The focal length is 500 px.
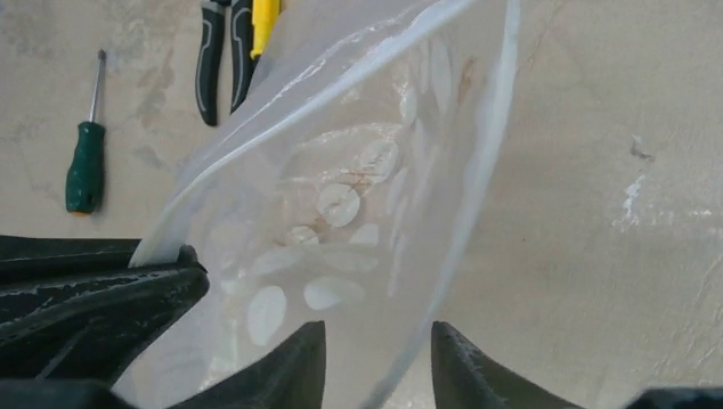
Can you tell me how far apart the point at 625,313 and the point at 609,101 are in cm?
11.4

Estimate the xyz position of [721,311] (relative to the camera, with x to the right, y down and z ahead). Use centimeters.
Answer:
(17.6, 5.2, 23.1)

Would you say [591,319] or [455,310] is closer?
[591,319]

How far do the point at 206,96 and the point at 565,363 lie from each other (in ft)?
1.059

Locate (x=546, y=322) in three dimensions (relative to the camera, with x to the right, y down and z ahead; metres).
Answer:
(0.103, 0.066, 0.270)

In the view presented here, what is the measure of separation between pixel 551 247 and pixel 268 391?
0.733 feet

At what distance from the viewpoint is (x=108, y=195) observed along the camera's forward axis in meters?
0.467

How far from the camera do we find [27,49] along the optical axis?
558mm

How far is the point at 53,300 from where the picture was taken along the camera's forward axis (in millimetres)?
110

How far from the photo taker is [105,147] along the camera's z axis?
18.73 inches

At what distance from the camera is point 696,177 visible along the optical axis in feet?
0.791

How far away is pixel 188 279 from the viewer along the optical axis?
13.9cm

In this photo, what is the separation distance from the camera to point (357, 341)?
0.324m

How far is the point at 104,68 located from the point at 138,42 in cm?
5.2

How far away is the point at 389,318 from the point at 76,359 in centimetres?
21.5

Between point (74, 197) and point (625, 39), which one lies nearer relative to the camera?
point (625, 39)

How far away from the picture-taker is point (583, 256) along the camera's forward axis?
0.866 feet

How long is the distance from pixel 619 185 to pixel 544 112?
58mm

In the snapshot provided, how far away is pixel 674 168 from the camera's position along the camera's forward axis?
0.246 metres

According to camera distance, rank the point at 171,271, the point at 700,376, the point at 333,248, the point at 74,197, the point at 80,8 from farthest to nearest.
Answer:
the point at 80,8
the point at 74,197
the point at 333,248
the point at 700,376
the point at 171,271

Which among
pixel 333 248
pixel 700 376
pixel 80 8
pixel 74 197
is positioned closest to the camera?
pixel 700 376

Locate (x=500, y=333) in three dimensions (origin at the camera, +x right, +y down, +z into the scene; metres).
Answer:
(0.080, 0.075, 0.282)

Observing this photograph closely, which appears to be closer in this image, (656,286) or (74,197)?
(656,286)
